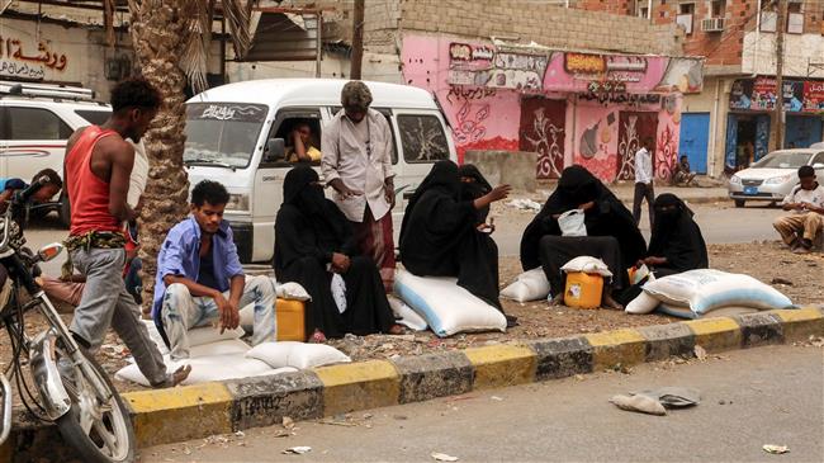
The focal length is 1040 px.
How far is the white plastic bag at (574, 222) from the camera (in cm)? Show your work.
Edge pixels: (557, 222), (584, 222)
Physical size ≈ 22.3 cm
Apparent size = 584 - 557 = 27 px
Distance from the camera = focal length * physical size / apparent size = 1040 * 22.3 / 27 = 859.0 cm
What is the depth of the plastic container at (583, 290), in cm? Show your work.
Edge pixels: (564, 290), (603, 290)
Physical size ≈ 31.1 cm
Apparent size = 603 - 564 = 39 px
Distance from the camera = focal length * physical size / apparent size = 1040 * 31.1 / 39 = 829.3 cm
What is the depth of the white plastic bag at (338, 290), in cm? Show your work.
Edge pixels: (334, 272), (344, 312)
Physical size ≈ 27.1 cm
Apparent size = sqrt((344 - 334)^2 + (312 - 272)^2) = 41 px
Distance from the camera = focal length * physical size / apparent size = 1040 * 27.1 / 41 = 687.4 cm
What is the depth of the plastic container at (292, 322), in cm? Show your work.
Edge pixels: (290, 298), (290, 341)
Physical size ≈ 26.4 cm
Apparent size = 341 - 298 = 43 px
Distance from the camera = focal length * physical size / apparent size = 1040 * 26.4 / 43 = 638.5 cm
